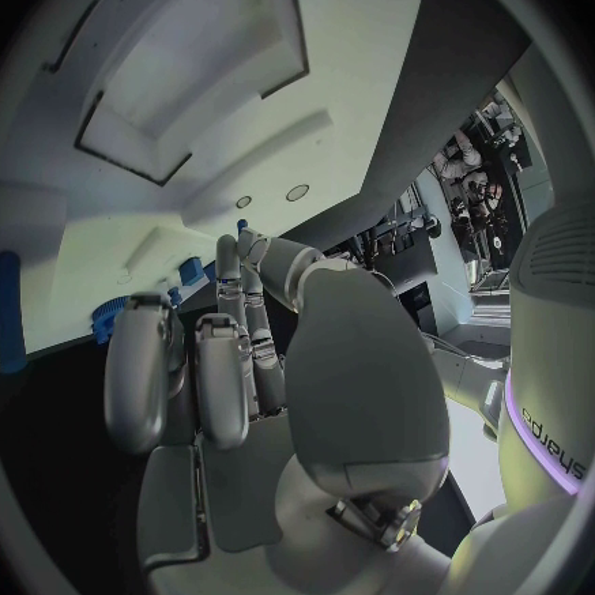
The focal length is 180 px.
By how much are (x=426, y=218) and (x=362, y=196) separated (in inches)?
52.62

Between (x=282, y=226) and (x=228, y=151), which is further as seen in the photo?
(x=282, y=226)

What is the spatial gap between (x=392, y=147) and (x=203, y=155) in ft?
0.63

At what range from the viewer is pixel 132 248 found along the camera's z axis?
3.94 inches

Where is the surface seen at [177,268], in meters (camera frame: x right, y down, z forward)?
(-0.121, -0.024, 0.162)

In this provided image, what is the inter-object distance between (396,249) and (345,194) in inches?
54.07

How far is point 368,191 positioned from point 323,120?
0.21m

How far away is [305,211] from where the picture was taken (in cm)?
21.3

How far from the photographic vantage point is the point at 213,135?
0.07 metres

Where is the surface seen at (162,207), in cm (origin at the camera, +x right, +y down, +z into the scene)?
(-8.3, -4.6, 9.0)

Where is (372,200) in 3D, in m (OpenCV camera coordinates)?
(0.147, -0.153, 0.326)

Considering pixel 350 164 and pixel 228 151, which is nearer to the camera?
pixel 228 151

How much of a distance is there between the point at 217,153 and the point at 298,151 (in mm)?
51

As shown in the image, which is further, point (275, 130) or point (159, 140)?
point (275, 130)

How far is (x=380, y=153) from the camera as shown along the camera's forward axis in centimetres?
16.8

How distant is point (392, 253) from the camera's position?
1.36 meters

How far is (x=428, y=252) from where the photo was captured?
50.56 inches

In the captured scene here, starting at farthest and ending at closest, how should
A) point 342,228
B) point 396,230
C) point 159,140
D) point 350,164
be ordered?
1. point 396,230
2. point 342,228
3. point 350,164
4. point 159,140

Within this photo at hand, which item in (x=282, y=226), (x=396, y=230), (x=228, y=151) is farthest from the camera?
(x=396, y=230)

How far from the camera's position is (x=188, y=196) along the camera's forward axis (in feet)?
0.32

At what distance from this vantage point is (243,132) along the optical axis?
0.08 m

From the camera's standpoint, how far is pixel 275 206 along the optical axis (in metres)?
0.16

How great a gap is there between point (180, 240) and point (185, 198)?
0.04m
